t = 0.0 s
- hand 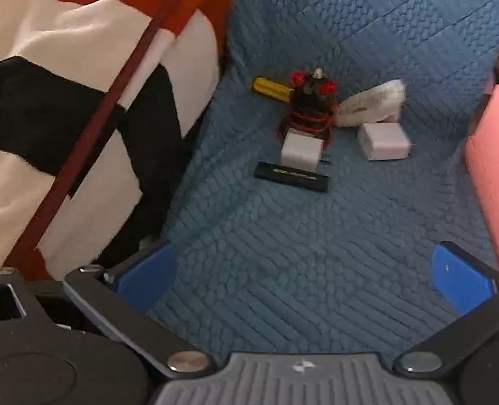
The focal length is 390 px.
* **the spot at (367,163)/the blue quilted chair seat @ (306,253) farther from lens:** The spot at (367,163).
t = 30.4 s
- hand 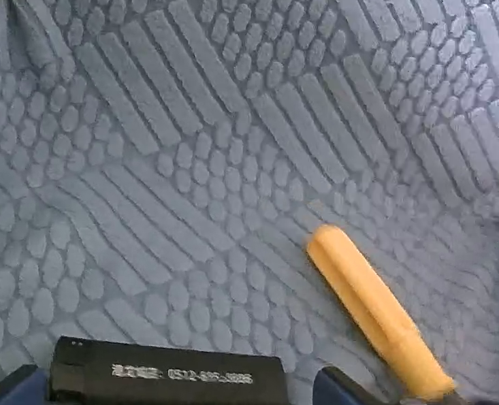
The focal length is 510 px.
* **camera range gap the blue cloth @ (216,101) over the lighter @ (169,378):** 10 centimetres.
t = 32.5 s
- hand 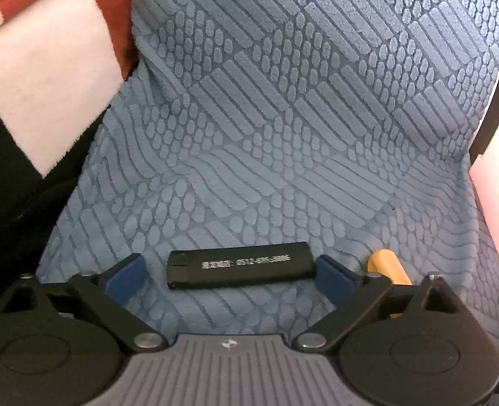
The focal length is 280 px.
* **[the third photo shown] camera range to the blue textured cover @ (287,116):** 22 centimetres.
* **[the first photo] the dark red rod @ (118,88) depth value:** 31 centimetres.
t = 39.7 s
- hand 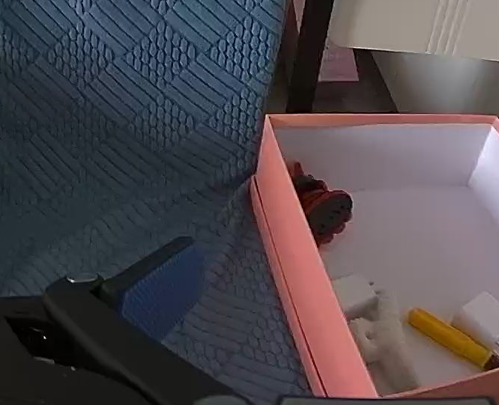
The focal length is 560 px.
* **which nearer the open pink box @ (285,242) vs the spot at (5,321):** The spot at (5,321).
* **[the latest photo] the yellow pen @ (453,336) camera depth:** 52 centimetres.
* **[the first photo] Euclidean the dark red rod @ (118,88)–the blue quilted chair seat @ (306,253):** 22 centimetres.
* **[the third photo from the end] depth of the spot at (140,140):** 23 centimetres.
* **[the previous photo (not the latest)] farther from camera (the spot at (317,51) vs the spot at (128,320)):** The spot at (317,51).
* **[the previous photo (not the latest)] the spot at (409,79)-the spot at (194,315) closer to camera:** The spot at (194,315).
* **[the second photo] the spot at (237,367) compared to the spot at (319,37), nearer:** The spot at (237,367).
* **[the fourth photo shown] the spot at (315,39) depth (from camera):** 58 centimetres.
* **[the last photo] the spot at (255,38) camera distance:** 57 centimetres.
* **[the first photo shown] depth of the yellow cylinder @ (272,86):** 48 centimetres.
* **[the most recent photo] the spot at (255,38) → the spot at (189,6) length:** 8 centimetres.
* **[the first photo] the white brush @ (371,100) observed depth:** 45 centimetres.
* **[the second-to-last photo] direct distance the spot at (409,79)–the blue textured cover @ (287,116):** 11 centimetres.
